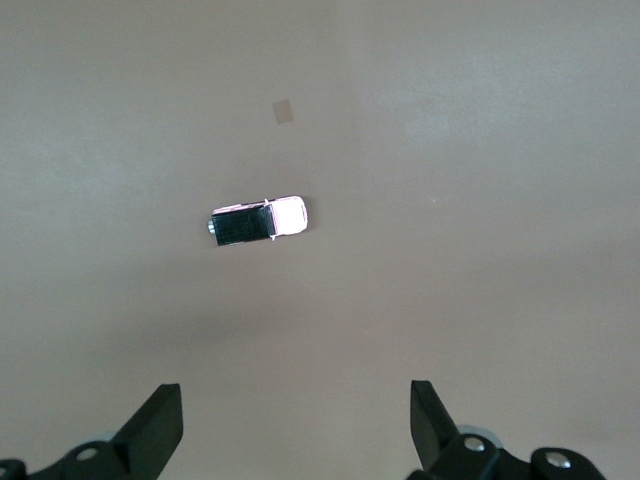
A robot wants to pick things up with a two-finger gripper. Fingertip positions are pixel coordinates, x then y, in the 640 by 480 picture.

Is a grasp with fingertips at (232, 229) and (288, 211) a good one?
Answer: No

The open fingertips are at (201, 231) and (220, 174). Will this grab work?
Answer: No

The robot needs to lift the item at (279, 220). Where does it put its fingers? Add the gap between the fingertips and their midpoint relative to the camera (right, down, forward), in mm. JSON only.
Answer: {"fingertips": [[252, 195], [265, 244]], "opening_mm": 72, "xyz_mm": [-90, -34, 547]}

